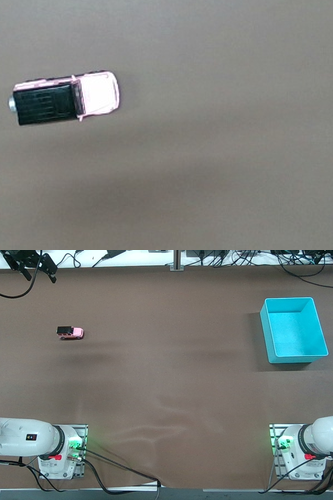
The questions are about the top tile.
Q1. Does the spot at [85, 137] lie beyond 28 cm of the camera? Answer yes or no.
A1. yes

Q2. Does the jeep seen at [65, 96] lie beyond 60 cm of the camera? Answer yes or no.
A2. no

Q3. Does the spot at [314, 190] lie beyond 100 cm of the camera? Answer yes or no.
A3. no

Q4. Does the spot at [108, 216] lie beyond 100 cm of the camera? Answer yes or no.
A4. no

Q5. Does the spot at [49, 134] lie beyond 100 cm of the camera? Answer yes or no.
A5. no

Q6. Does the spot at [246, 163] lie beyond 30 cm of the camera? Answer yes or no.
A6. yes

